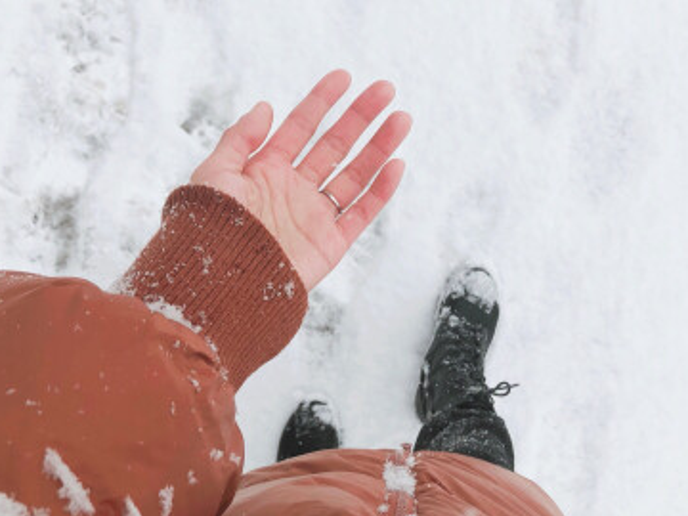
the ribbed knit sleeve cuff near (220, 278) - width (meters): 0.10
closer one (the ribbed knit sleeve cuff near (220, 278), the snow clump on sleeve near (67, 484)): snow clump on sleeve
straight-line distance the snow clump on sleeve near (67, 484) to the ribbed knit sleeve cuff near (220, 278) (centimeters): 17
